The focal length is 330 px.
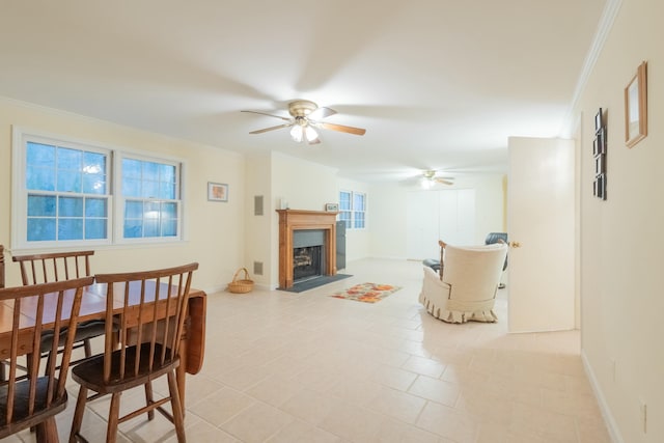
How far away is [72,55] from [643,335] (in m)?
3.72

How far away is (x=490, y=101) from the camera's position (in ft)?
10.5

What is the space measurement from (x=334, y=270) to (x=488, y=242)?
3.03 m

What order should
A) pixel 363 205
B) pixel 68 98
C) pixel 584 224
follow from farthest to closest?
1. pixel 363 205
2. pixel 68 98
3. pixel 584 224

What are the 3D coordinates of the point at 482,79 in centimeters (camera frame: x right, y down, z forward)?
(124, -117, 272)

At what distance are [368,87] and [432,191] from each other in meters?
6.94

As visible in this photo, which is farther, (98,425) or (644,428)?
(98,425)

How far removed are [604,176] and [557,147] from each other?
1.62 metres

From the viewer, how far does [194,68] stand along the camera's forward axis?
2.55 metres

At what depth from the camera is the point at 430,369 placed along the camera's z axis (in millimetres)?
2633

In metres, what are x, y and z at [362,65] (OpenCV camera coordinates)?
(0.23, -1.17, 2.49)

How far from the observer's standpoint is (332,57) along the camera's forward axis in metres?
2.37

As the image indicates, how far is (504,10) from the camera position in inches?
73.1

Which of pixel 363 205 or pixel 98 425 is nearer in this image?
pixel 98 425

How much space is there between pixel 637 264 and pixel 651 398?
561 millimetres

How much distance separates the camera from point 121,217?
13.5ft

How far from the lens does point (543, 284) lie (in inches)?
135

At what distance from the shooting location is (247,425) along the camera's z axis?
75.8 inches

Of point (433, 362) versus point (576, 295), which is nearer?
point (433, 362)

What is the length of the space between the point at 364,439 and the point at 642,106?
6.75ft

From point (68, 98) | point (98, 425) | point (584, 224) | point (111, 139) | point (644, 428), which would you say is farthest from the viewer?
point (111, 139)

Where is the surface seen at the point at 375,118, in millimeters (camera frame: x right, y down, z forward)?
(485, -1157, 3729)

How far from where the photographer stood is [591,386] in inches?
92.0
